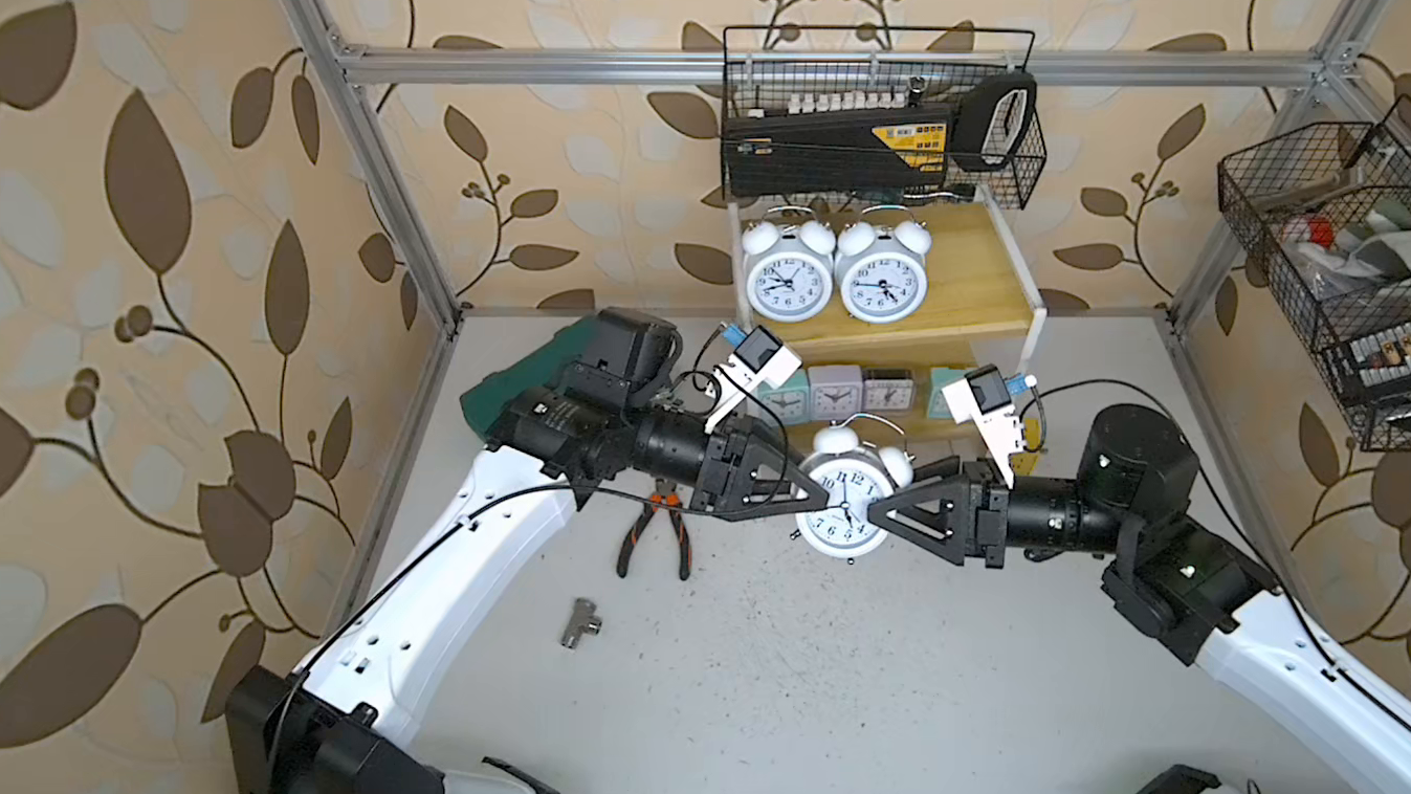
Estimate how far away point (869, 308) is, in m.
0.745
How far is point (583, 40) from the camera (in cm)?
92.5
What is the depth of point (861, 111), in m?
0.849
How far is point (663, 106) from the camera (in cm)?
99.1
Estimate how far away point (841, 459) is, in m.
0.611
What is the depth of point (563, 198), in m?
1.102
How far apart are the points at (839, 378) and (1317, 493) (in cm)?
63.9
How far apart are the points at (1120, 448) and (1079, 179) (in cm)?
65.4
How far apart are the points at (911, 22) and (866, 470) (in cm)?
58.7
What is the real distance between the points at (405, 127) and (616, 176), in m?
0.278
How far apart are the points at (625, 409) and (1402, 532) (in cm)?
86.1
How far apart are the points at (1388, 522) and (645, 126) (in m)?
1.000
